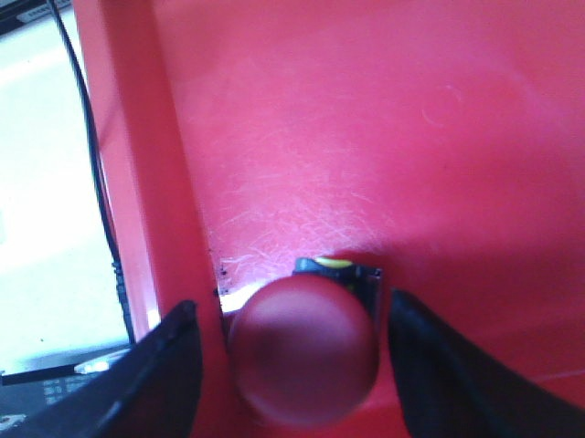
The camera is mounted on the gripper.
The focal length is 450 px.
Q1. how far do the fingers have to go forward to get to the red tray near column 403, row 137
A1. 3.5 in

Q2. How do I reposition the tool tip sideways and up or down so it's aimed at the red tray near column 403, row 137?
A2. 1.7 in right, then 1.3 in up

